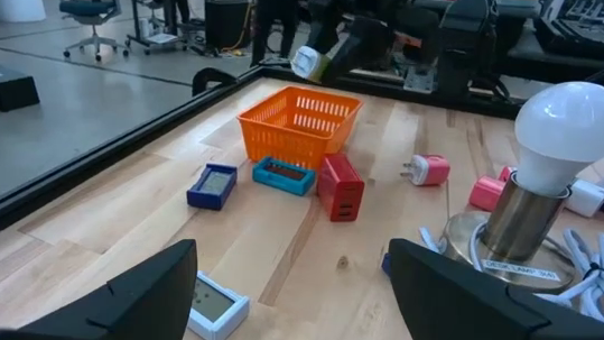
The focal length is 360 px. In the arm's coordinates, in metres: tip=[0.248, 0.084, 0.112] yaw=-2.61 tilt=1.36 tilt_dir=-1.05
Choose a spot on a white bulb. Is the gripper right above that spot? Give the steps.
White bulb: at (566, 122)
Going straight down, the gripper lands: below the image
Gap right in the image ≈ 0.185 m
Gap up in the image ≈ 0.136 m
Image right, in the arm's axes = (cos(yaw), sin(yaw)) = (cos(-2.61), sin(-2.61)) = (-0.862, -0.507)
Image up, in the arm's axes = (-sin(yaw), cos(yaw)) = (0.507, -0.862)
Move = gap right × image right + gap up × image up = 0.185 × (-0.862, -0.507) + 0.136 × (0.507, -0.862) = (-0.091, -0.211) m
Goal = tip + move = (0.248, 0.084) + (-0.091, -0.211) = (0.157, -0.127) m
Length of the move = √((-0.091)² + (-0.211)²) = 0.230 m
Lined up (within 0.02 m)? 0.230 ≥ 0.02, so no
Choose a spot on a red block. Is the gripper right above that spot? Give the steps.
Red block: at (340, 186)
Going straight down, the gripper lands: below the image
Gap right in the image ≈ 0.063 m
Gap up in the image ≈ 0.197 m
Image right, in the arm's axes = (cos(yaw), sin(yaw)) = (cos(-2.61), sin(-2.61)) = (-0.862, -0.507)
Image up, in the arm's axes = (-sin(yaw), cos(yaw)) = (0.507, -0.862)
Move = gap right × image right + gap up × image up = 0.063 × (-0.862, -0.507) + 0.197 × (0.507, -0.862) = (0.046, -0.202) m
Goal = tip + move = (0.248, 0.084) + (0.046, -0.202) = (0.294, -0.118) m
Length of the move = √(0.046² + (-0.202)²) = 0.207 m
Lined up (within 0.02 m)? 0.207 ≥ 0.02, so no
